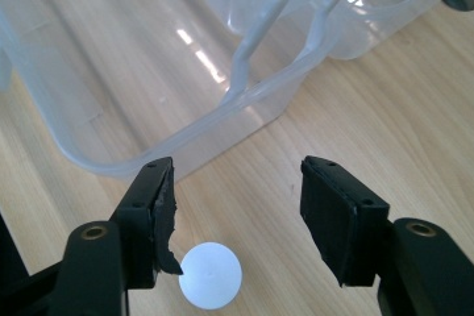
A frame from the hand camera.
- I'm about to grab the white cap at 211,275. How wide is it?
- 3.9 cm
